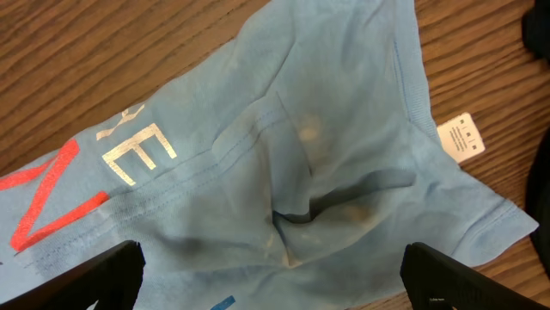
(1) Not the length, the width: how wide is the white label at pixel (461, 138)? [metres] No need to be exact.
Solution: 0.02 metres
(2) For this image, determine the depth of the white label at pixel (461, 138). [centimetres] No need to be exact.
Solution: 17 centimetres
